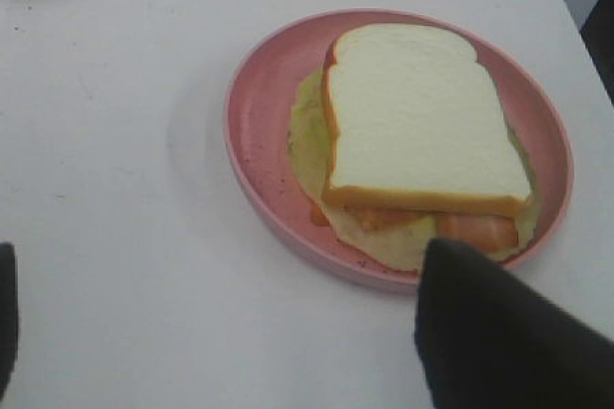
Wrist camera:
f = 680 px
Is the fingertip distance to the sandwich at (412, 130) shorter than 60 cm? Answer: yes
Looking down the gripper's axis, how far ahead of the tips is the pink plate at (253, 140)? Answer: Around 29.3 cm to go.
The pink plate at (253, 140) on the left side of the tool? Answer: no
